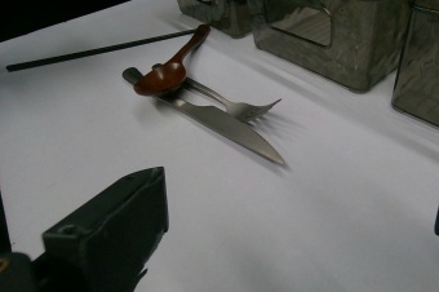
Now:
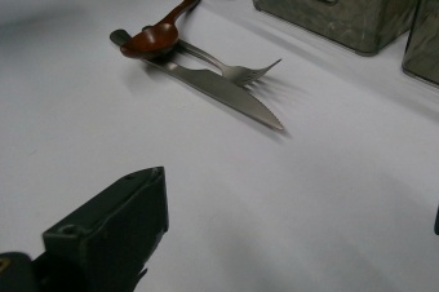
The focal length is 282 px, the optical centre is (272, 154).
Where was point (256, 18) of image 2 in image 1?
[257, 57]
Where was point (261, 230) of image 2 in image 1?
[265, 259]
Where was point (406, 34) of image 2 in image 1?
[394, 73]
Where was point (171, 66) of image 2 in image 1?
[179, 103]
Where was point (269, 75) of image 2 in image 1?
[270, 111]
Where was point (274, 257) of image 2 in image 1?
[277, 284]
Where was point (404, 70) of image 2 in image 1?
[394, 106]
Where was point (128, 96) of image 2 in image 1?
[139, 130]
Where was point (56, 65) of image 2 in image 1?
[71, 100]
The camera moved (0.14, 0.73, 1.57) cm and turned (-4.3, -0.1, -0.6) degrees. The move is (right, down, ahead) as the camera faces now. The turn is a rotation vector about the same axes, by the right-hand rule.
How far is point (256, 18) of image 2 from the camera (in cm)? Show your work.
In image 1: (257, 57)
Lens distortion: small
Without the rotation = (257, 57) rotated by (4.3, 0.1, 0.6) degrees = (258, 33)
Disparity in y = 33 - 18 = 15 px
Pixels from centre = 33 - 154 = -121 px
Depth = (focal length * move down - pixels from centre * move ahead) / disparity = (282 * 0.73 - (-121) * 1.57) / 15 = (205.86 - (-189.97)) / 15 = 395.83 / 15 = 26.4 cm
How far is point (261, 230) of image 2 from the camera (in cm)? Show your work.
In image 1: (265, 259)
Lens distortion: small
Without the rotation = (265, 259) rotated by (4.3, 0.1, 0.6) degrees = (265, 235)
Disparity in y = 235 - 230 = 5 px, too small to triangulate
Depth by eye ~ 13.9 cm
